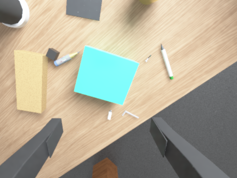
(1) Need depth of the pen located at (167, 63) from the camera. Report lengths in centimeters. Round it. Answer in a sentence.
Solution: From the lens, the pen located at (167, 63) is about 41 centimeters away.
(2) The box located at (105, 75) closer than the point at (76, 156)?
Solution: yes
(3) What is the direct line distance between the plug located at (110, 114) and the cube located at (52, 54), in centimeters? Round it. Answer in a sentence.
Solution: The cube located at (52, 54) lies at a distance from the plug located at (110, 114) of about 28 centimeters.
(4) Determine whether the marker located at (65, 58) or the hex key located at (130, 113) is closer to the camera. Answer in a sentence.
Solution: Looking at the marker located at (65, 58) and the hex key located at (130, 113), the camera sits closer to the marker.
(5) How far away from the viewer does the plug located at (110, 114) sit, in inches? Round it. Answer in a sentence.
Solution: The depth of the plug located at (110, 114) is 18 inches.
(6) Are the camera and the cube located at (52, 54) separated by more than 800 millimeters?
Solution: no
